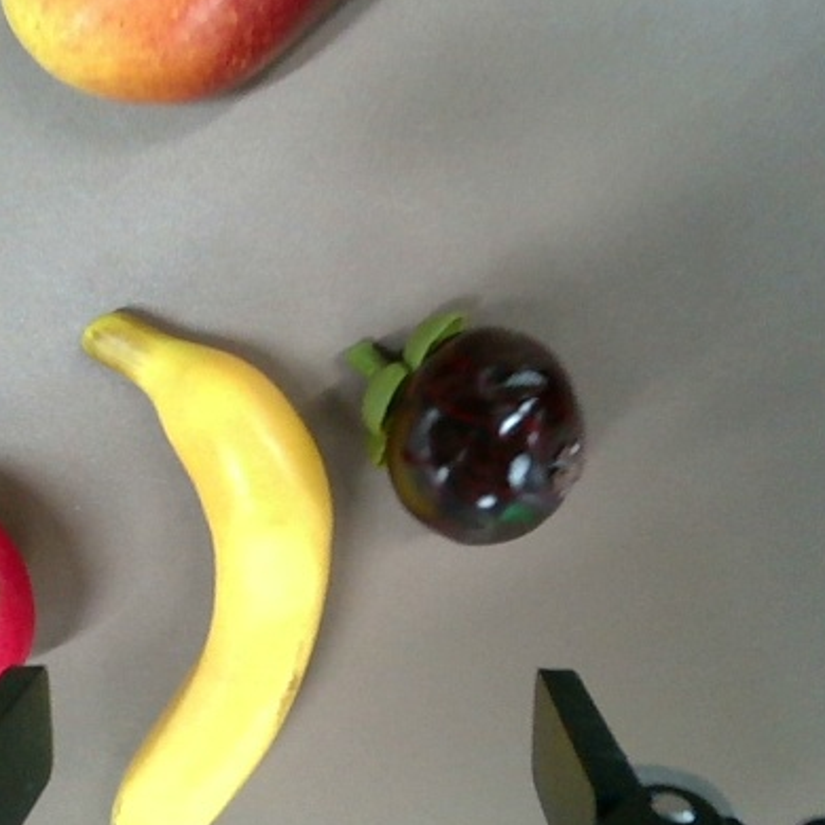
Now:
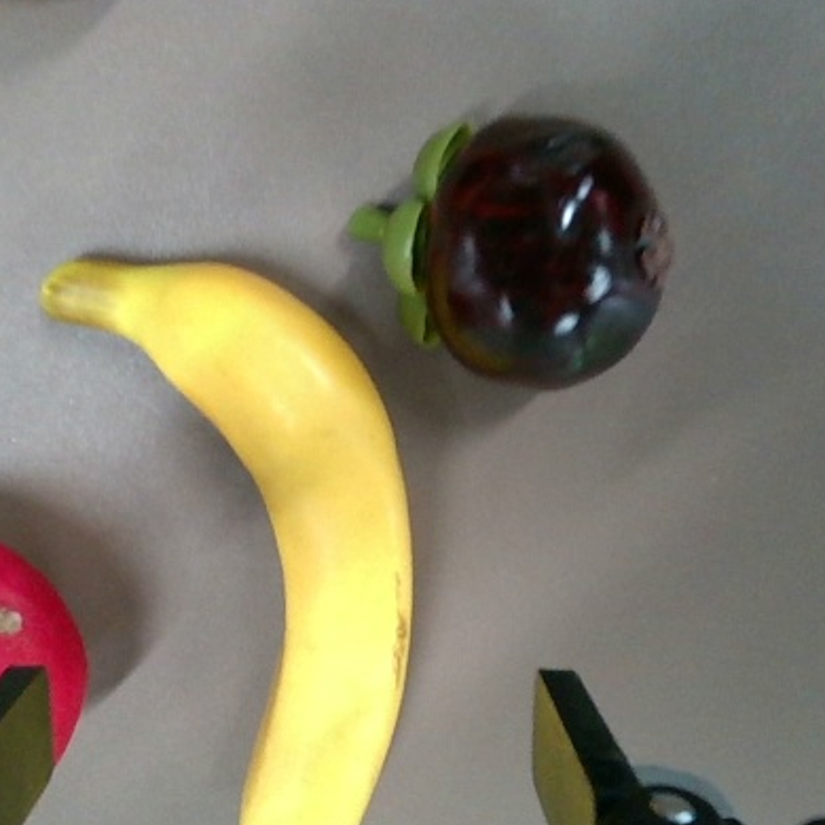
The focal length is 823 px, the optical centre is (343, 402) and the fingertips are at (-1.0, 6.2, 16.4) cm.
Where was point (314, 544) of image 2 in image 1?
[243, 600]
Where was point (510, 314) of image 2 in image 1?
[444, 479]
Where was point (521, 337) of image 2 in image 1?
[448, 500]
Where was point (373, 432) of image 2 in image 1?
[316, 530]
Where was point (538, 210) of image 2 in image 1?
[487, 416]
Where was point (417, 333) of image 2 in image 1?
[374, 458]
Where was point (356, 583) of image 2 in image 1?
[268, 639]
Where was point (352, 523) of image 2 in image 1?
[278, 593]
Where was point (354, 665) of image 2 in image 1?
[248, 699]
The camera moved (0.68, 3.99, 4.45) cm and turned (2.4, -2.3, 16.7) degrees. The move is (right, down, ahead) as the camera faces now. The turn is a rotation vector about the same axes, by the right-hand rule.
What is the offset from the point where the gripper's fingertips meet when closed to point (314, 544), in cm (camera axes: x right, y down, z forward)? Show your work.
Same point in image 1: (243, 600)
Lens distortion: small
Corrected for the turn = (243, 600) rotated by (-2.4, 2.3, -16.7) degrees = (342, 652)
Shift in y = 652 - 544 = 108 px
Pixels from centre = 652 - 402 = 250 px
Depth = (focal length * move down - pixels from centre * move ahead) / shift = (823 * 3.99 - 250 * 4.45) / 108 = (3283.77 - 1112.5) / 108 = 2171.27 / 108 = 20.1 cm
Right of the camera = (x - centre x) * depth / focal length = (314 - 343) * 20.1 / 823 = -0.7 cm
Down from the camera = (y - centre y) * depth / focal length = (544 - 402) * 20.1 / 823 = 3.5 cm
From the fingertips = (right, down, depth) - fingertips = (-0.7, 3.5, 20.1) - (-1.0, 6.2, 16.4) = (0.3, -2.7, 3.7) cm
Between the fingers? no
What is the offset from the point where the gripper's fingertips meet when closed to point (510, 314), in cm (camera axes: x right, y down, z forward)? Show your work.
Same point in image 1: (444, 479)
Lens distortion: small
Corrected for the turn = (444, 479) rotated by (-2.4, 2.3, -16.7) degrees = (501, 477)
Shift in y = 477 - 314 = 163 px
Pixels from centre = 477 - 402 = 75 px
Depth = (focal length * move down - pixels from centre * move ahead) / shift = (823 * 3.99 - 75 * 4.45) / 163 = (3283.77 - 333.75) / 163 = 2950.02 / 163 = 18.1 cm
Right of the camera = (x - centre x) * depth / focal length = (510 - 343) * 18.1 / 823 = 3.7 cm
Down from the camera = (y - centre y) * depth / focal length = (314 - 402) * 18.1 / 823 = -1.9 cm
From the fingertips = (right, down, depth) - fingertips = (3.7, -1.9, 18.1) - (-1.0, 6.2, 16.4) = (4.7, -8.1, 1.7) cm
Between the fingers? no
